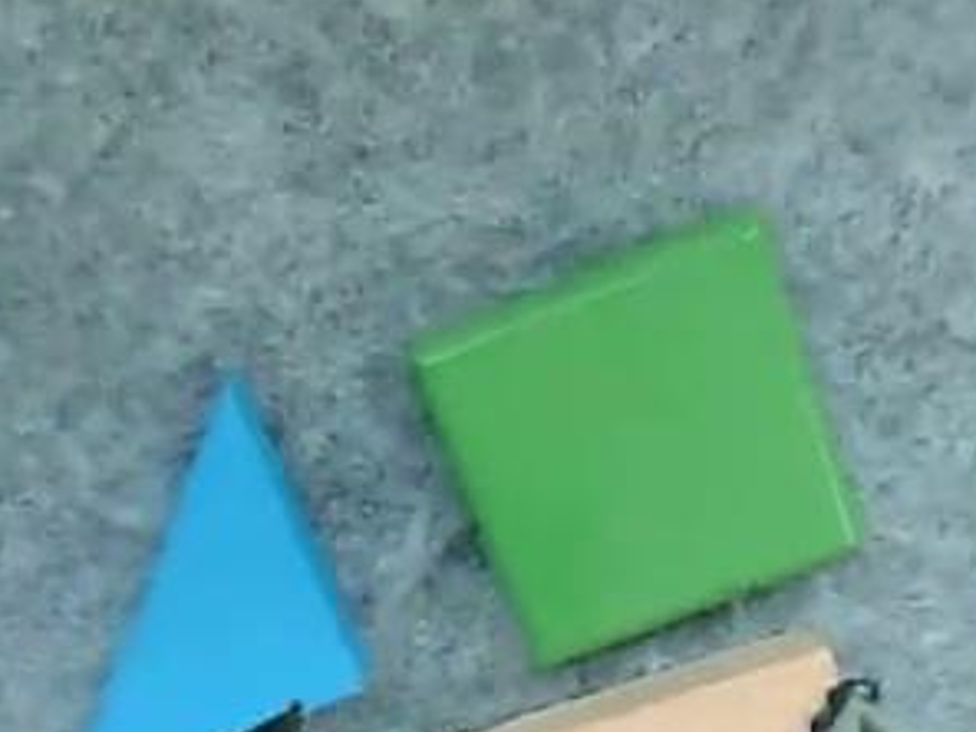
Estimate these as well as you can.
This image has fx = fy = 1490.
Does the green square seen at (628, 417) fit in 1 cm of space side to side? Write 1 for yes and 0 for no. 0
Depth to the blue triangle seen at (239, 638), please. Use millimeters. About 151 mm.
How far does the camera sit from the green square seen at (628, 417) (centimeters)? Maybe 14.4 cm.
